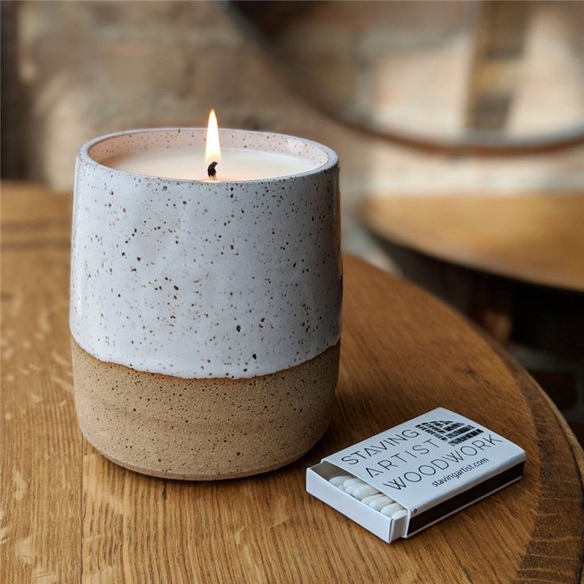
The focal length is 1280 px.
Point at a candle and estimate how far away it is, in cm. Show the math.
Location: (205, 297)
Opposite edges: (203, 478), (210, 124)
Apparent span = √((210 − 203)² + (478 − 124)²) = 354 px
Actual span ≈ 11.0 cm
Depth = focal length × actual span / apparent span = 1280 × 11.0 / 354 = 39.8 cm
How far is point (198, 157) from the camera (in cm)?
44.0
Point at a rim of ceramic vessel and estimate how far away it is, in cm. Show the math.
Location: (197, 181)
Opposite edges: (80, 150), (337, 157)
Apparent span = √((337 − 80)² + (157 − 150)²) = 257 px
Actual span ≈ 8.2 cm
Depth = focal length × actual span / apparent span = 1280 × 8.2 / 257 = 40.8 cm
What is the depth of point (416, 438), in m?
0.424
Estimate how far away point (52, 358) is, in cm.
50.7
